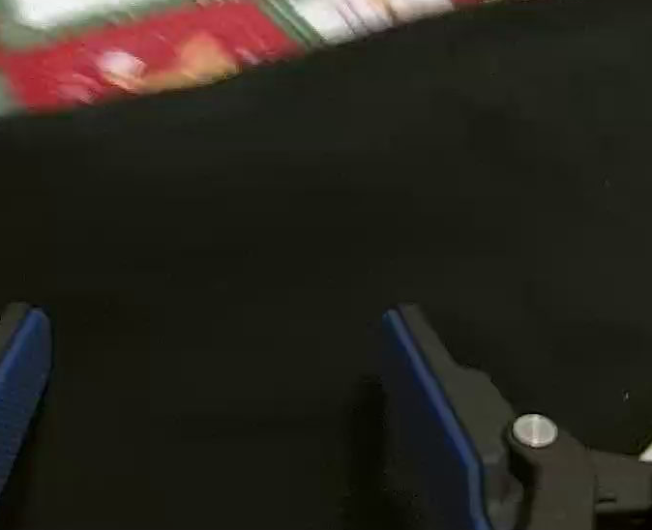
the point at 603,426 camera range ... 15 cm
dist the point at 603,426 to the point at 152,358 ... 12 cm
the point at 418,167 depth from viewpoint ... 16 cm
the point at 337,207 z-depth ... 15 cm
estimated depth of the point at 203,391 ... 12 cm
3D dist the point at 290,185 to the point at 144,426 ... 7 cm
the point at 152,358 z-depth ... 12 cm
the point at 144,426 camera range ... 12 cm
